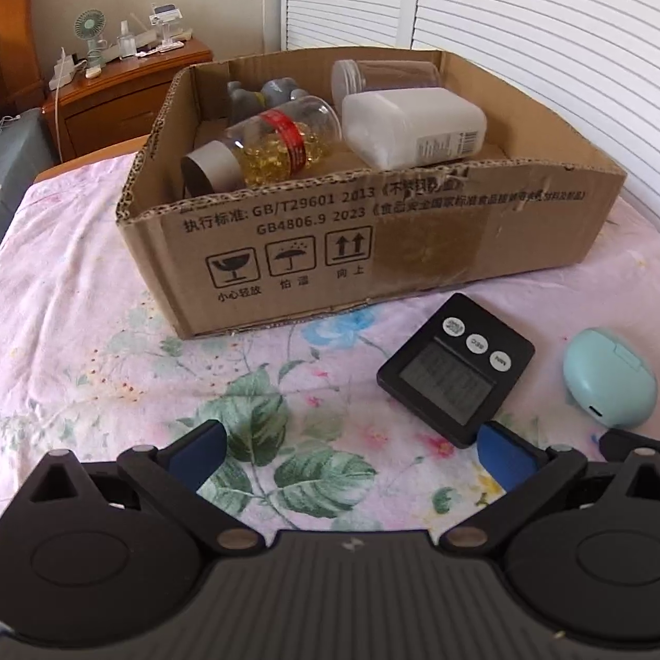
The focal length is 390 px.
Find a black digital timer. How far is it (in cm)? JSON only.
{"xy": [456, 367], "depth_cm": 17.0}
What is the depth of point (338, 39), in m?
0.84
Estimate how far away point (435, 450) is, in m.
0.15
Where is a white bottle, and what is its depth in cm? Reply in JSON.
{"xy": [414, 125], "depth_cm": 21.3}
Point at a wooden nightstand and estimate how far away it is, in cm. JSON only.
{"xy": [121, 91], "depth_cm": 71.0}
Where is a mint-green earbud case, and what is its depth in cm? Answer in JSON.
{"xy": [610, 378], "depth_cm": 15.6}
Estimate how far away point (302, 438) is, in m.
0.15
